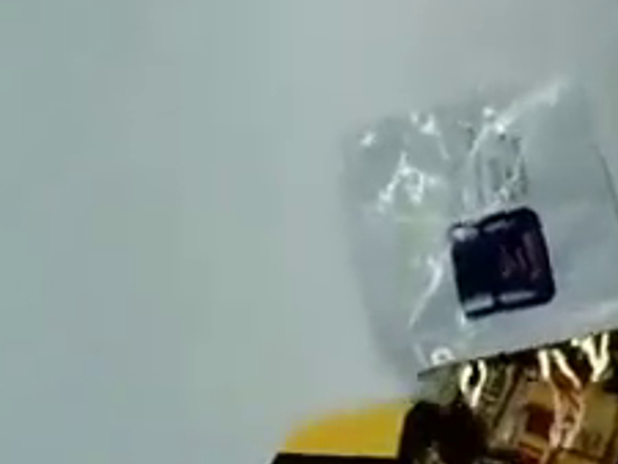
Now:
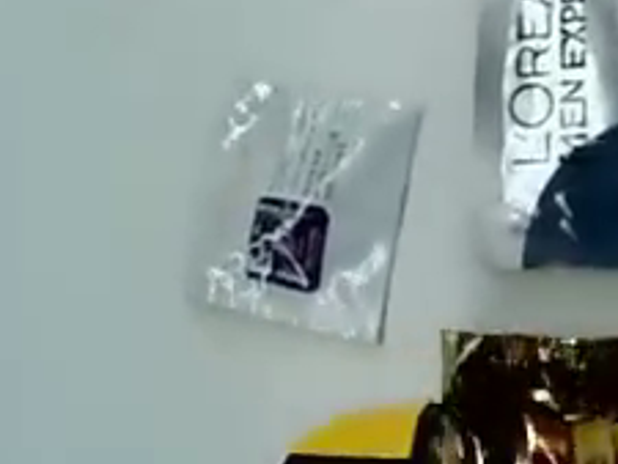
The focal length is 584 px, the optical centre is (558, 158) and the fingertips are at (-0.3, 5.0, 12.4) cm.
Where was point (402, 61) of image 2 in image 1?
[535, 59]
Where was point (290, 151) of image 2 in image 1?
[463, 171]
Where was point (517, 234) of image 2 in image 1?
out of view
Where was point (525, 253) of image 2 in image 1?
out of view
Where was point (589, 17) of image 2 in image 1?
out of view
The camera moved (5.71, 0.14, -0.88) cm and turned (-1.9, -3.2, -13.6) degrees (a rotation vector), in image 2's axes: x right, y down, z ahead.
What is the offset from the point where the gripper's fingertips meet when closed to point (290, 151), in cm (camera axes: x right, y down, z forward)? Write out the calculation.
Same point in image 1: (463, 171)
Lens distortion: too large to triangulate
Estimated depth ≈ 14.8 cm
Right of the camera ≈ -7.3 cm
Down from the camera ≈ -0.2 cm
From the fingertips = (right, down, depth) - fingertips = (-7.3, -0.2, 14.8) - (-0.3, 5.0, 12.4) = (-7.0, -5.2, 2.4) cm
Between the fingers? no
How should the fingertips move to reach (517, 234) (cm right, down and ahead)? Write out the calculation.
Same point in image 1: out of view, so can't triangulate
Estimated depth ≈ 14.1 cm
Right of the camera = (x - centre x) · depth / focal length = (517 - 558) · 14.1 / 584 = -1.0 cm
Down from the camera = (y - centre y) · depth / focal length = (234 - 158) · 14.1 / 584 = 1.8 cm
From the fingertips = (right, down, depth) - fingertips = (-1.0, 1.8, 14.1) - (-0.3, 5.0, 12.4) = (-0.7, -3.2, 1.7) cm
Between the fingers? no
